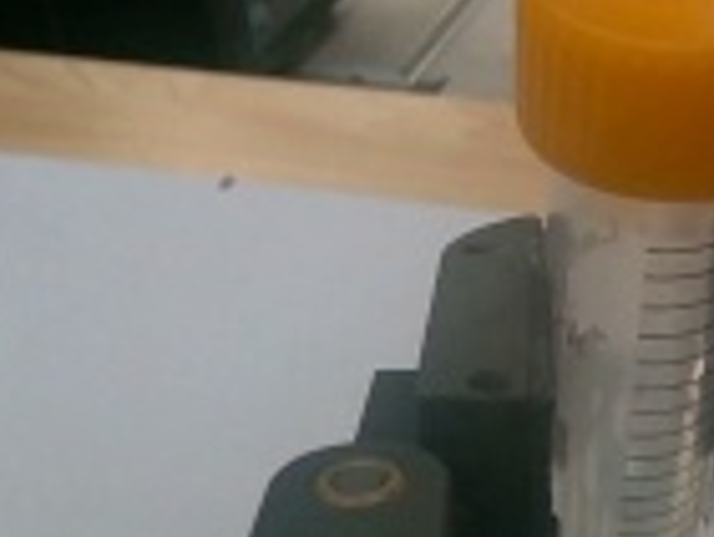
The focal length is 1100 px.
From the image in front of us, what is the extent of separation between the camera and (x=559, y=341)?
0.081m

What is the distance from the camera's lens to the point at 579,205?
0.071m

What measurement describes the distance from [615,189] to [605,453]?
0.029 metres

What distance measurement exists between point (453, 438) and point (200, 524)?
7.76 inches

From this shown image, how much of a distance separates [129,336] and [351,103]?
17.0 cm

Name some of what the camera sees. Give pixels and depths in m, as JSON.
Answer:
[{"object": "tube", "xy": [645, 453], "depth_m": 0.086}]

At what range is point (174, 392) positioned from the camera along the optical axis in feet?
0.987

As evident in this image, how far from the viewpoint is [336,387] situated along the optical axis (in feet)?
0.960

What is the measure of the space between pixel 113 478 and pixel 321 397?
0.053 m

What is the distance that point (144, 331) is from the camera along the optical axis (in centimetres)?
32.2

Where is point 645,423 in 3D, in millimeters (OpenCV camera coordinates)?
(23, 12, 84)

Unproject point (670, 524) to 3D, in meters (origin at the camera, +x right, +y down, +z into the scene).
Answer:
(0.027, 0.022, 0.092)

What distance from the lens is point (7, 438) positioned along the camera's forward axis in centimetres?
29.6

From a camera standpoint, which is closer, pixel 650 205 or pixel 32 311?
pixel 650 205

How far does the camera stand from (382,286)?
1.061 feet

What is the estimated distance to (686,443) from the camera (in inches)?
3.38
